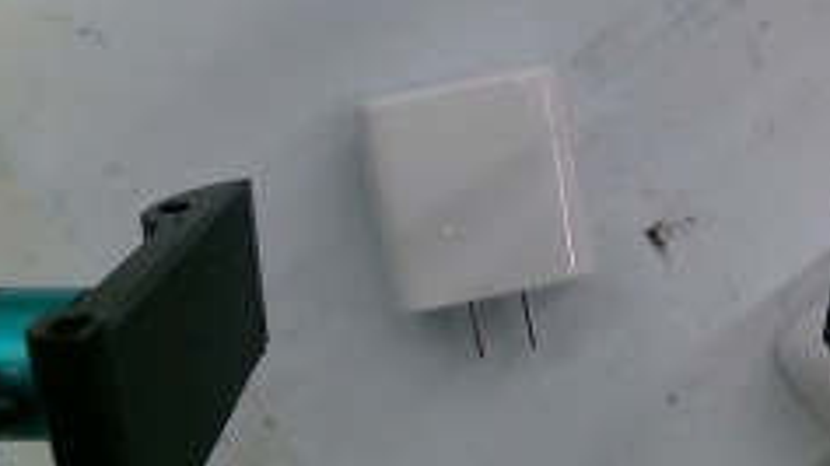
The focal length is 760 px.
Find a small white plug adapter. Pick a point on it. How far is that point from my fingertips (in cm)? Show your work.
Where the fingertips would meet: at (545, 267), depth: about 11.4 cm
Small white plug adapter: at (481, 190), depth: about 17.4 cm
Forward = object depth - fingertip depth = 17.4 - 11.4 = 6.0 cm
Right of the fingertips: about -0.9 cm
Down from the fingertips: about -1.4 cm
Straight-line distance = sqrt(forward^2 + right^2 + down^2) = sqrt(6.0^2 + (-0.9)^2 + (-1.4)^2) = 6.2 cm
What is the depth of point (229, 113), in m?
0.191
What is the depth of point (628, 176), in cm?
19.5
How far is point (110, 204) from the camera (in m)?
0.191
